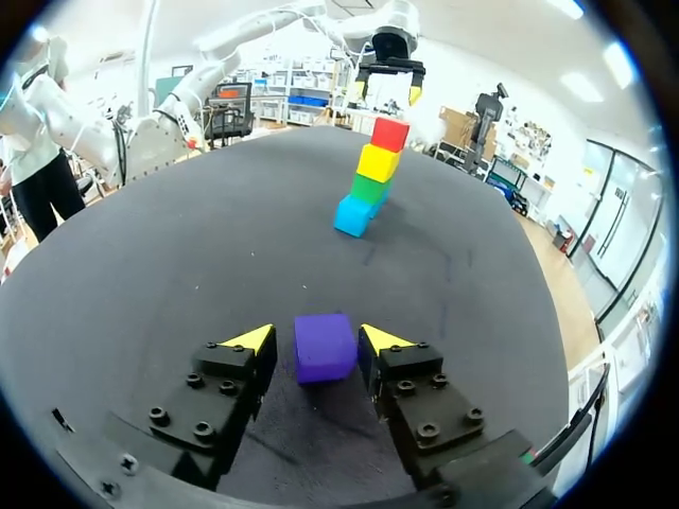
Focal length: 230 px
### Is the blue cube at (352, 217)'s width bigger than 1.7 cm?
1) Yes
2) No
1

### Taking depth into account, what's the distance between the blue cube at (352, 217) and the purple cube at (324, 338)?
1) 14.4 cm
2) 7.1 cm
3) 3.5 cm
1

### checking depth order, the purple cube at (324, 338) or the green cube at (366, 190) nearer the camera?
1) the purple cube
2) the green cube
1

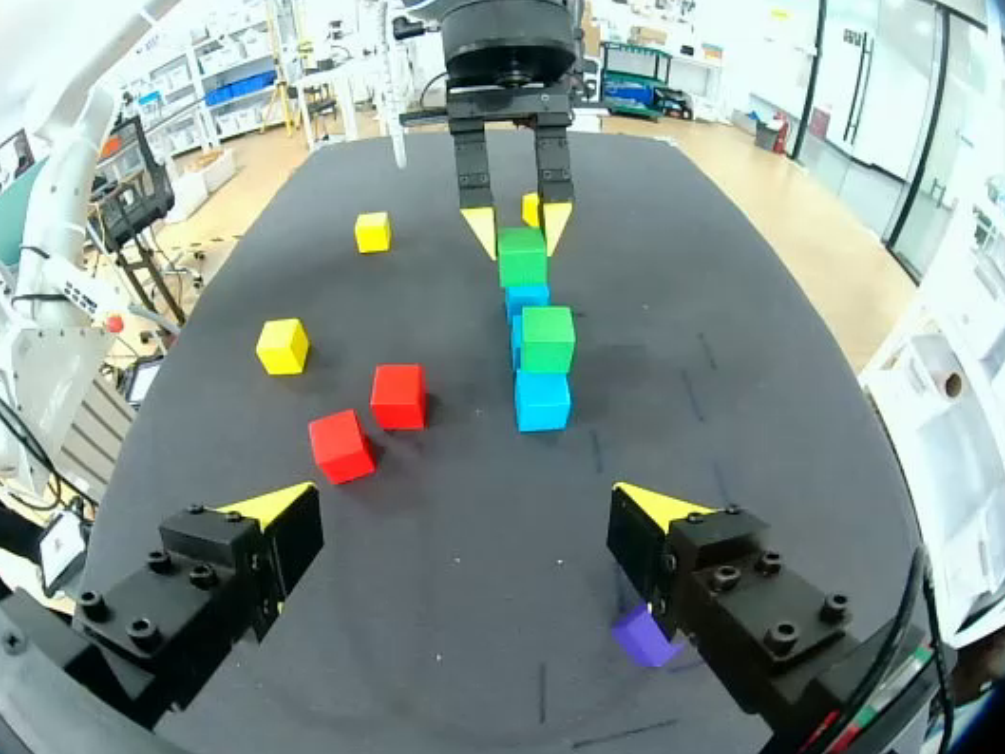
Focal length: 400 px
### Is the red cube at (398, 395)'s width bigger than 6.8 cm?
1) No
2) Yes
1

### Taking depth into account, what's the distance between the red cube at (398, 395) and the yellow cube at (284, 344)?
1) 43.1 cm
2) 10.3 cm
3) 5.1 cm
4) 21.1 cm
2

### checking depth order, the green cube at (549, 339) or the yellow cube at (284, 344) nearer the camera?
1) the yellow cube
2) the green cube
2

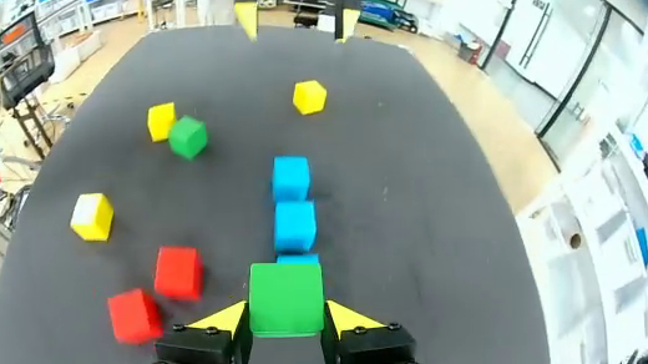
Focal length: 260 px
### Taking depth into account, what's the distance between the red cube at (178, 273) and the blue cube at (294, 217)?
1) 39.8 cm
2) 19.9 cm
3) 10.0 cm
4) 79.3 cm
3

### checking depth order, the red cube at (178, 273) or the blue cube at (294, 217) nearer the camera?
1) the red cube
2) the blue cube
1

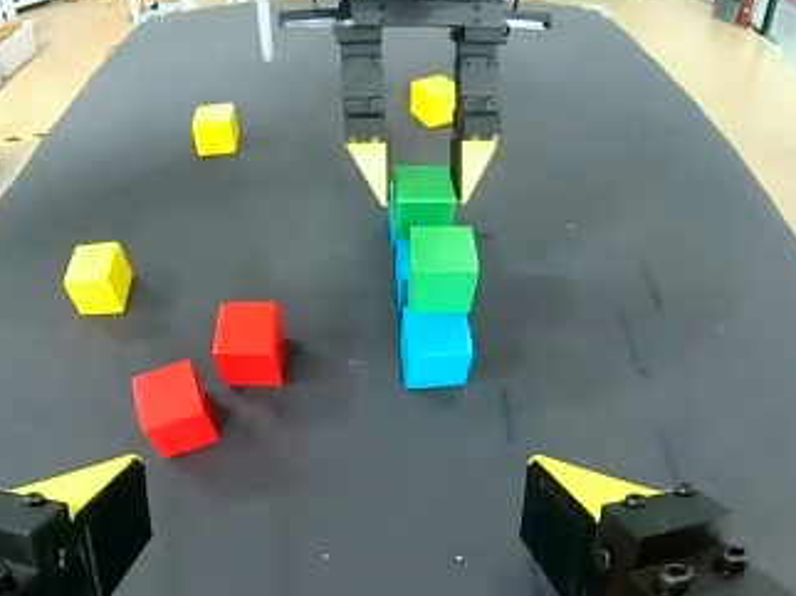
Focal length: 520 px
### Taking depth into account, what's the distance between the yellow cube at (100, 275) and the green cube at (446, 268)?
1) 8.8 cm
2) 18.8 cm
2

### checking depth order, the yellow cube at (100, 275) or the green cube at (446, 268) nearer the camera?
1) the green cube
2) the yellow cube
1

